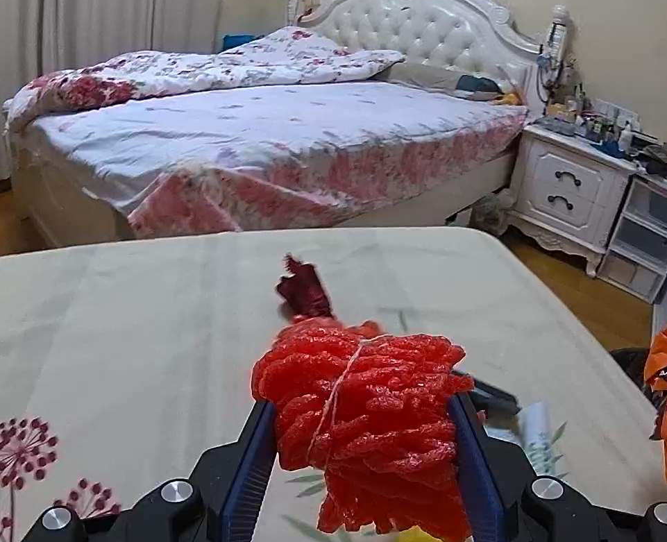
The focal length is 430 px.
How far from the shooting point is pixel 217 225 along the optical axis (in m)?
0.581

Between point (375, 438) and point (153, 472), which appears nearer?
point (375, 438)

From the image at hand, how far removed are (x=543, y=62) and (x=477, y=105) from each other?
1.887 ft

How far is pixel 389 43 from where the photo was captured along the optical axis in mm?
2271

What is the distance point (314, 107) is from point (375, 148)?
0.304 metres

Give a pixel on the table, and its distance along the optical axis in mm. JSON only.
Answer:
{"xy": [76, 337], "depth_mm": 277}

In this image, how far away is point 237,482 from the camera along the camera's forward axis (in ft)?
0.257

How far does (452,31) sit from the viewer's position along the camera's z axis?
2.023m

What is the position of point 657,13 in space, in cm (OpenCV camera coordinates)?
(155.1, -132.9, 134.6)

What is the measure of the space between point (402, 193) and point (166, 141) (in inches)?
24.70

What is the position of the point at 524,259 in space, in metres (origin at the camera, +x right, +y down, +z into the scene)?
(0.843, -0.062, 1.758)

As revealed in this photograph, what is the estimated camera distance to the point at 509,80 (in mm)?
1916

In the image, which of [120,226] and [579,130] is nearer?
[120,226]

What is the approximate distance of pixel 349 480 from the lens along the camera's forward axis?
0.334 feet

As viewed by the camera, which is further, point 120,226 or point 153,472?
point 120,226

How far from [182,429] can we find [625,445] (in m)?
0.286

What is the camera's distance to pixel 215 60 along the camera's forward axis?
184.6 cm

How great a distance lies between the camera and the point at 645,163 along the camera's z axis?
142.8 cm
